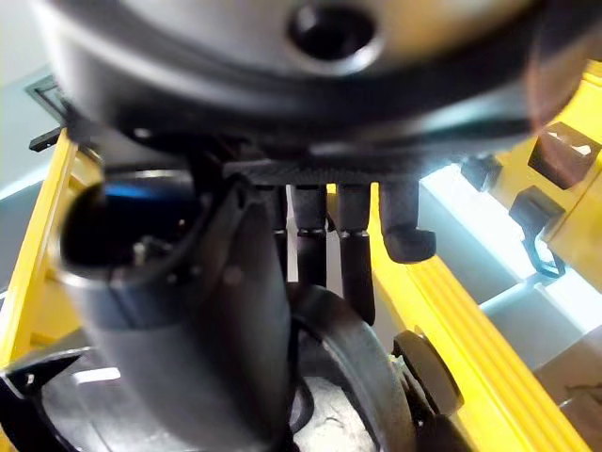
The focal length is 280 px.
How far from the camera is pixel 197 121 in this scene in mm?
48

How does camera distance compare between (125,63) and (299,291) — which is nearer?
(125,63)

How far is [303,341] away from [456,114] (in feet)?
0.222

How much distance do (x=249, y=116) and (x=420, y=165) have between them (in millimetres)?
38

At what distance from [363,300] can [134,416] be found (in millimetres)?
104

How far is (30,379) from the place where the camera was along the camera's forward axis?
0.328 ft

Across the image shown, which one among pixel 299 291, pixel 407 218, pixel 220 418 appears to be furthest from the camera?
pixel 407 218

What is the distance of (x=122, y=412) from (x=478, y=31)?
13.0 centimetres

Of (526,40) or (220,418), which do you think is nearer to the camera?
(526,40)

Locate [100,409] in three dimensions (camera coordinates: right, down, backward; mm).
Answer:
(-67, 57, -91)

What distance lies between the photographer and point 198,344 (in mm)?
53

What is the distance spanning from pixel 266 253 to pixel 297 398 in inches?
1.88

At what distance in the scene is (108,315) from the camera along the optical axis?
47 mm

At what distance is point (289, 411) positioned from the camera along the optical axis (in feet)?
0.266

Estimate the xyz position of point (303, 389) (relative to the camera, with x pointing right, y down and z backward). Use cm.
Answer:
(-0.1, 4.7, -8.4)

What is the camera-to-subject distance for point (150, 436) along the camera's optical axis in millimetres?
88

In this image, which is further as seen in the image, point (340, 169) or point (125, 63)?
point (340, 169)

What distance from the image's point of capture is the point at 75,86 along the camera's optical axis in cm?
4.6

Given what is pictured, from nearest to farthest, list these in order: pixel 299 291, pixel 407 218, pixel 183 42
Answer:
pixel 183 42, pixel 299 291, pixel 407 218

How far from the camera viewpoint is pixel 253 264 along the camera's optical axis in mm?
62

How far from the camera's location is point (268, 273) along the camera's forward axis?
6.7cm

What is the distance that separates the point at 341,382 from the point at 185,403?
0.045m

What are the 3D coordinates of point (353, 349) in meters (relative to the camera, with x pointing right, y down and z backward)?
(0.015, 0.037, -0.089)
